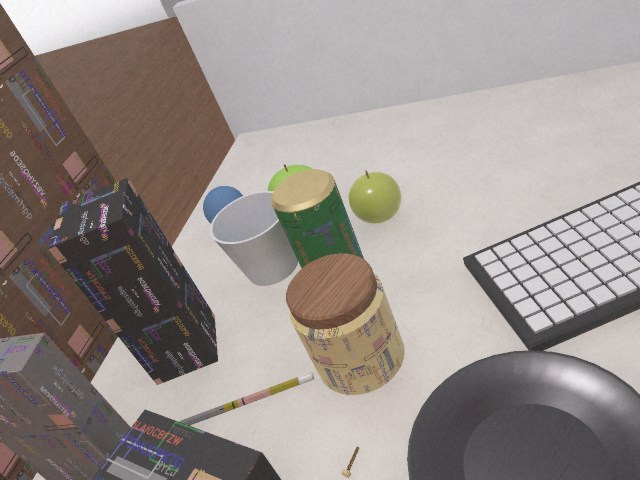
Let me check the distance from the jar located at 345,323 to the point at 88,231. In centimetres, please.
22.7

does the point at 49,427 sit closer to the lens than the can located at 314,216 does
Yes.

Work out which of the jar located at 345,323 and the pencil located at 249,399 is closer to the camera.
jar

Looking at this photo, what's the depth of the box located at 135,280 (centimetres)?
53.3

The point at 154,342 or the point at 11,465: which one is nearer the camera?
point at 154,342

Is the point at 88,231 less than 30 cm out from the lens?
No.

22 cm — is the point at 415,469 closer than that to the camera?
No.

